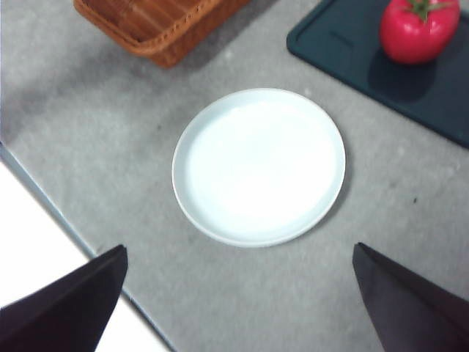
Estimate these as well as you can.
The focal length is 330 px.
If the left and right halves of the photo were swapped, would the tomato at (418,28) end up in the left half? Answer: Yes.
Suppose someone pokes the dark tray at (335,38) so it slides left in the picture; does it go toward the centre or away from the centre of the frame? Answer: Toward the centre.
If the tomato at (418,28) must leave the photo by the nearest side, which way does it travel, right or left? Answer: Right.
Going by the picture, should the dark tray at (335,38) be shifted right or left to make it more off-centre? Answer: Right.
